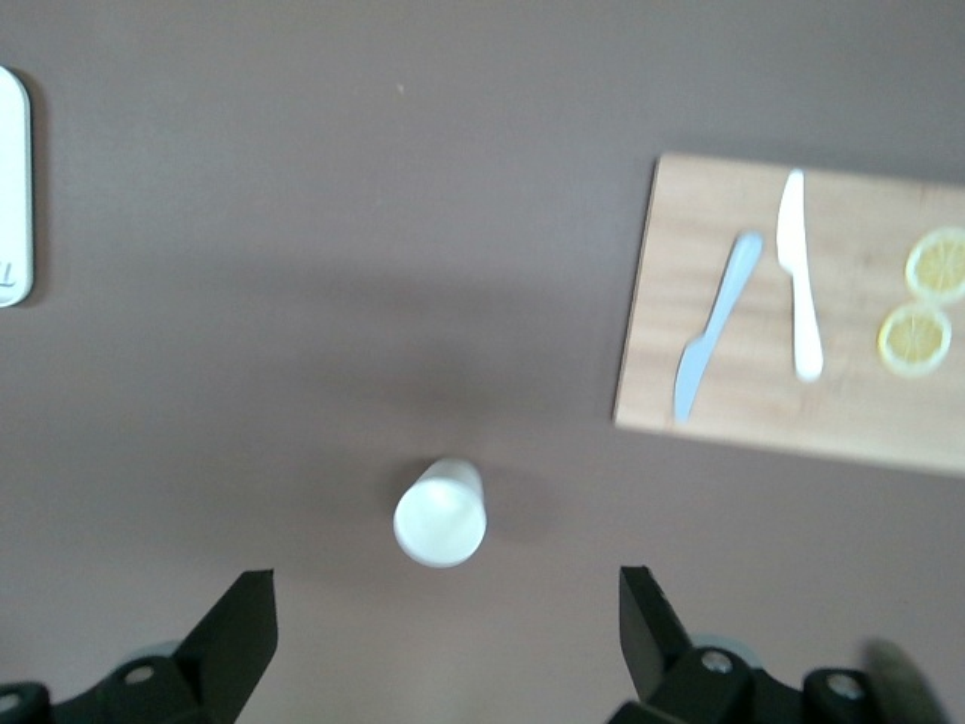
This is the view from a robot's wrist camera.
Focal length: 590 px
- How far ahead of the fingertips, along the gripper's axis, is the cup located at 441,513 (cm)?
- 32 cm
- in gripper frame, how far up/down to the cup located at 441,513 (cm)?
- 10 cm down
